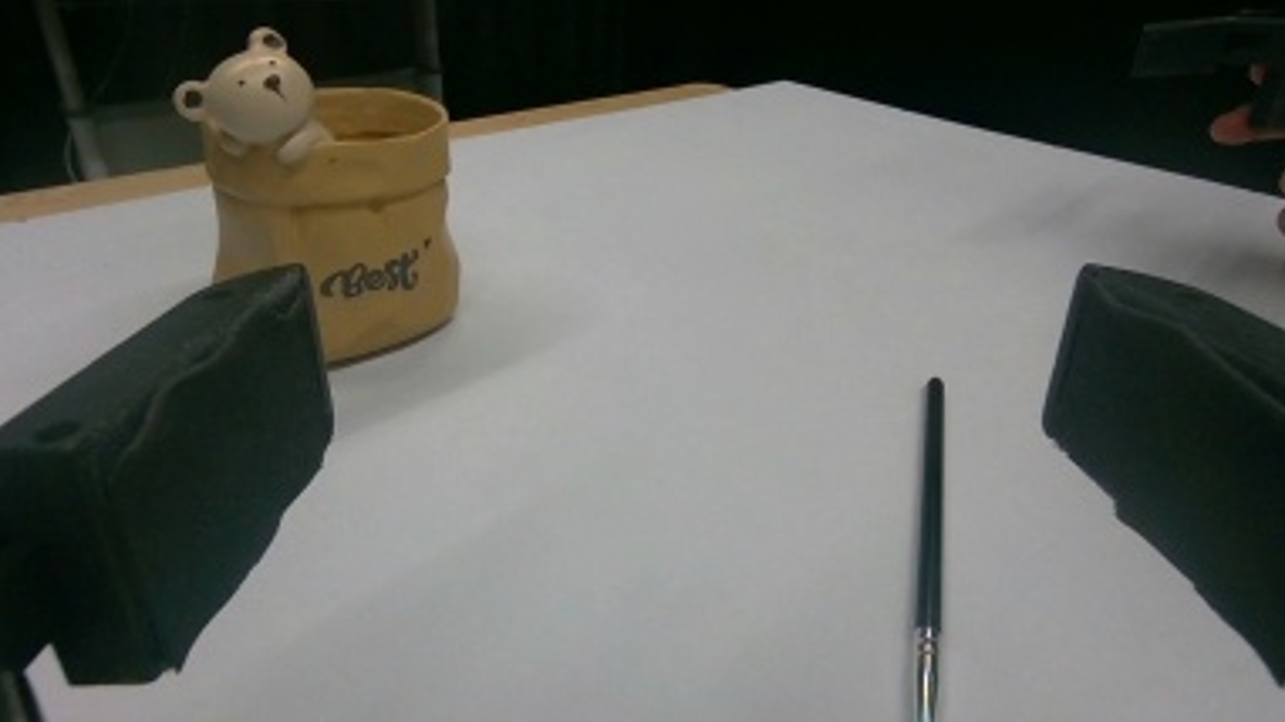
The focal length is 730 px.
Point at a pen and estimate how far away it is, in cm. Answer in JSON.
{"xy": [929, 544], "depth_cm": 19.1}
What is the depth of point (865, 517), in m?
0.203
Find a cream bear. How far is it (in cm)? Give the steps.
Location: (254, 99)
Opposite edges: (219, 138), (306, 74)
Span in the image = sqrt((306 - 219)^2 + (138 - 74)^2) = 108 px
Real span: about 3.1 cm
Depth = focal length * real span / span in the image = 730 * 3.1 / 108 = 21.0 cm
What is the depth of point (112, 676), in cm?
6.0
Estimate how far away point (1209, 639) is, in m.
0.175
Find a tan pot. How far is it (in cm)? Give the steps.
Location: (338, 214)
Opposite edges: (220, 233), (442, 217)
Span in the image = sqrt((442 - 220)^2 + (233 - 217)^2) = 223 px
Real span: about 6.9 cm
Depth = focal length * real span / span in the image = 730 * 6.9 / 223 = 22.6 cm
